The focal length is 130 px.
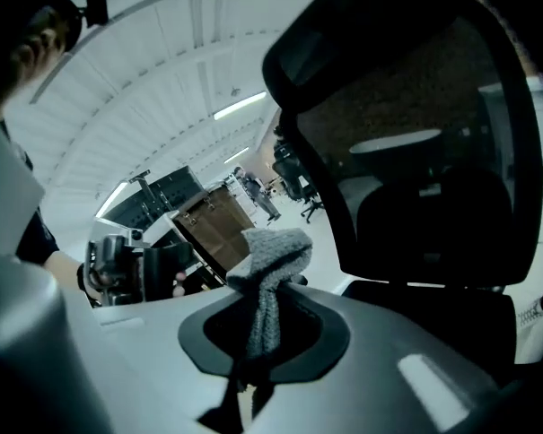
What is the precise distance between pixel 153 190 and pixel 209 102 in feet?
7.010

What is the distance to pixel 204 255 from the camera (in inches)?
26.22

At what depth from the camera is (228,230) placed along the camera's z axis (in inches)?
27.49

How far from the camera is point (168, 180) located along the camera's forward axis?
1.302 metres

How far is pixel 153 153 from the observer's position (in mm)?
2192

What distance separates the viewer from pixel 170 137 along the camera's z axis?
2.176 meters

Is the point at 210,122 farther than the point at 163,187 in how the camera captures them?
Yes

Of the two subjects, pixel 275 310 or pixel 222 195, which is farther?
pixel 222 195

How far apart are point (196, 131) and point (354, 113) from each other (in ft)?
10.891

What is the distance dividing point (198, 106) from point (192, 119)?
1.177ft

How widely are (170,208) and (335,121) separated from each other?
1525 millimetres

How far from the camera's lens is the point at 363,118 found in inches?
7.23

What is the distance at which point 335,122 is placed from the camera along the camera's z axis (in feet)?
0.728

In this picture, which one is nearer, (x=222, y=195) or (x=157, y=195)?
(x=222, y=195)

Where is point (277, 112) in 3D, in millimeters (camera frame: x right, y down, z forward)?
(180, -2836, 3125)

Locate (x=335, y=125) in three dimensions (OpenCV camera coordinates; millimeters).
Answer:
(128, -183, 225)

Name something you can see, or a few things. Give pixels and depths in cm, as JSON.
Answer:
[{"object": "grey cloth", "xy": [271, 272], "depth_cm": 9.6}]

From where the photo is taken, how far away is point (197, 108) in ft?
6.391
